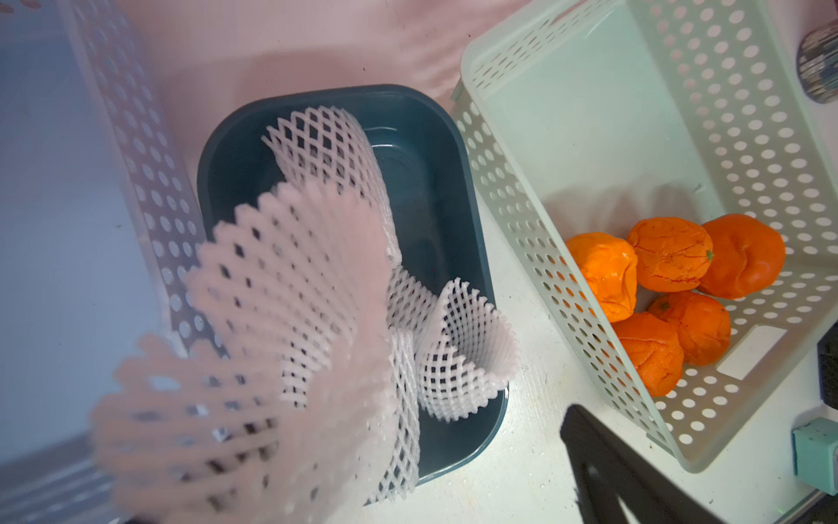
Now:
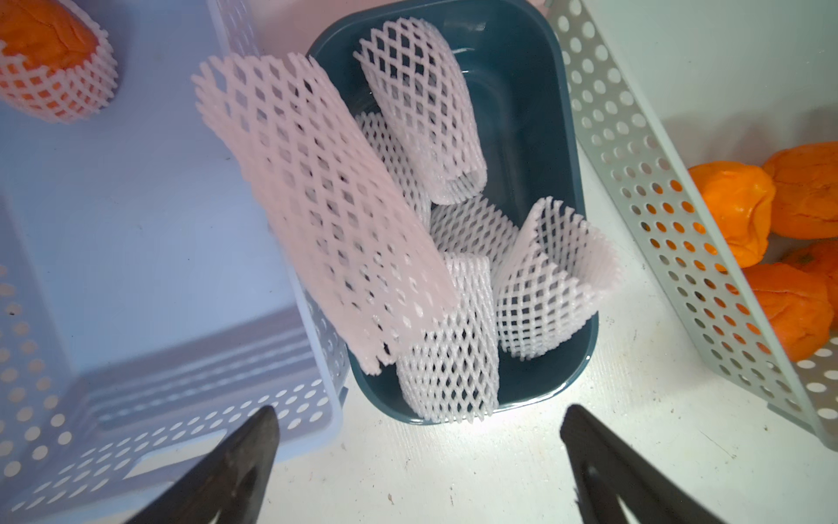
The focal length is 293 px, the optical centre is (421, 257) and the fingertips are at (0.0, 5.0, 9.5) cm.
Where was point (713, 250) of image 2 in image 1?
[594, 314]
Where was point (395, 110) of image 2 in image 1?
[304, 196]
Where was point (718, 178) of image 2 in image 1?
[595, 250]
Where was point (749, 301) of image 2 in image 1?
[622, 356]
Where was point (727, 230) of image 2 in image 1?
[607, 290]
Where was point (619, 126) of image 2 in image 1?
[518, 206]
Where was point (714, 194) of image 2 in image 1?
[594, 263]
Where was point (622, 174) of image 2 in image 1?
[525, 243]
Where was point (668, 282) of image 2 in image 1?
[569, 332]
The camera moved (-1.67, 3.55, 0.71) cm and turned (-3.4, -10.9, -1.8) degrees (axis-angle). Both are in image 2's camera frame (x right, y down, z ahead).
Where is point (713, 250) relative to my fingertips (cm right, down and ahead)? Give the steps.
In image 1: (594, 314)
Lens distortion: small, but non-square pixels can throw off triangulation
Depth ≈ 18.4 cm
Right of the camera = (x − centre x) × depth / focal length = (713 − 421) × 18.4 / 293 = 18.3 cm
Down from the camera = (y − centre y) × depth / focal length = (250 − 257) × 18.4 / 293 = -0.4 cm
Offset = (right, down, depth) − fingertips = (18.3, -0.4, 18.4) − (0.0, 5.0, 9.5) = (18.3, -5.4, 8.9) cm
Is that point where the fingertips would close? no
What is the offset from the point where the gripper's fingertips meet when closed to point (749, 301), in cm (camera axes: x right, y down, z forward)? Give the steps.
In image 1: (622, 356)
Lens distortion: small
Corrected for the turn = (622, 356) rotated by (3.4, 10.9, 1.8) degrees = (708, 360)
Disparity in y = 360 − 301 = 59 px
Pixels from centre = 360 − 257 = 103 px
Depth = (focal length × move down − pixels from centre × move ahead) / disparity = (293 × 3.55 − 103 × 0.71) / 59 = (1040.15 − 73.13) / 59 = 967.02 / 59 = 16.4 cm
Right of the camera ≈ 18.4 cm
Down from the camera ≈ 2.3 cm
Offset = (right, down, depth) − fingertips = (18.4, 2.3, 16.4) − (0.0, 5.0, 9.5) = (18.4, -2.7, 6.9) cm
Is that point where the fingertips would close? no
